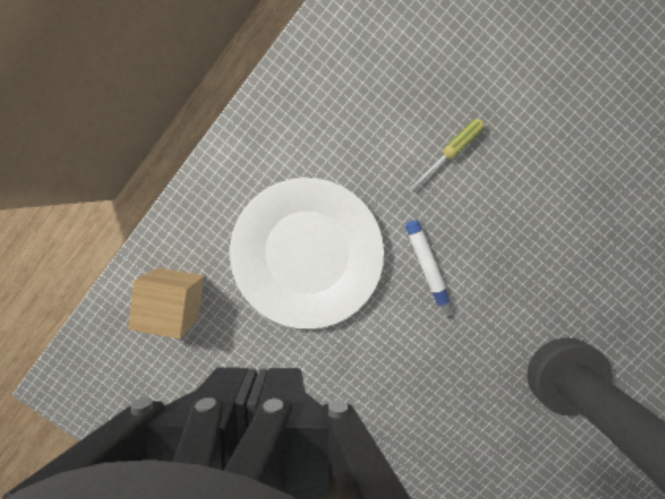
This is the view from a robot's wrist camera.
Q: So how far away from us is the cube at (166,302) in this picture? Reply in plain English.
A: 368 mm from the camera.
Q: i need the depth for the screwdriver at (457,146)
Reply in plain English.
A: I'd say 383 mm.
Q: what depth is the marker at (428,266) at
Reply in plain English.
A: 406 mm, roughly.
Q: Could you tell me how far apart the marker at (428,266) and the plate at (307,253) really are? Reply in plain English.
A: Looks like 138 mm.
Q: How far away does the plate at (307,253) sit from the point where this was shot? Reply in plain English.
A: Its depth is about 413 mm.
